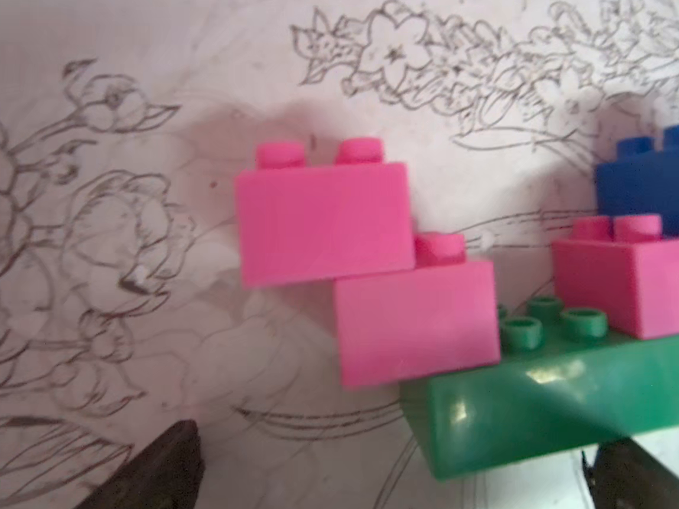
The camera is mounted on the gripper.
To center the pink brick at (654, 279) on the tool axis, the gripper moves 0.055 m right and 0.039 m up.
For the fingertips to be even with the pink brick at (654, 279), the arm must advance 0.009 m.
